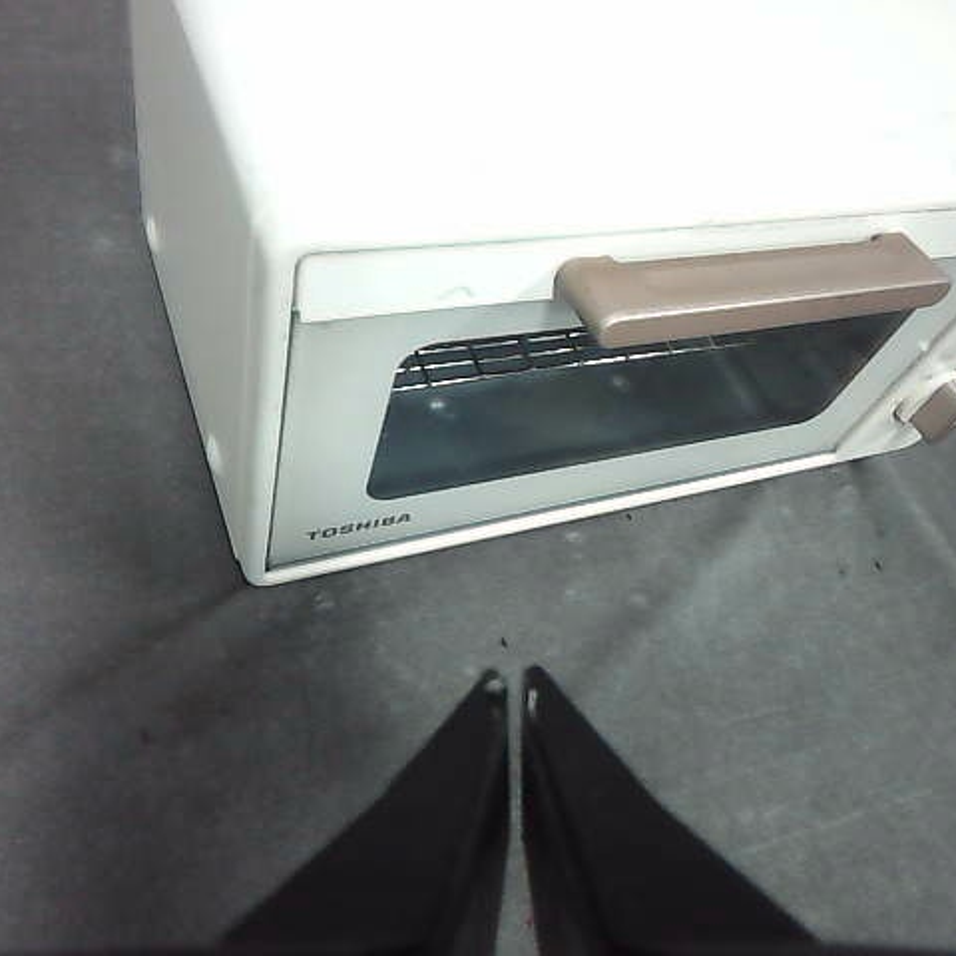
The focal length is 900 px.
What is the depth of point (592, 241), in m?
0.25
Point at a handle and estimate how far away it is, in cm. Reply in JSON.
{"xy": [664, 299], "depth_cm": 24.8}
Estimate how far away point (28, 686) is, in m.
0.33
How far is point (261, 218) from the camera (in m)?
0.21
